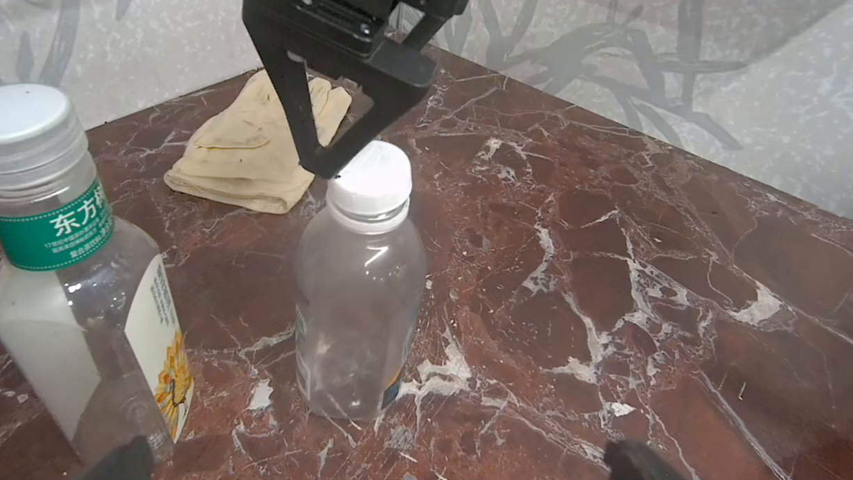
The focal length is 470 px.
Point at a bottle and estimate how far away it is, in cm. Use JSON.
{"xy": [362, 253], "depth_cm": 22.8}
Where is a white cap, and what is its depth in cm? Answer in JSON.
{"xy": [13, 131], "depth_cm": 16.0}
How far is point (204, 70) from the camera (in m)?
0.640
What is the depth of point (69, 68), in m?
0.512
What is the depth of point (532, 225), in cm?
46.3
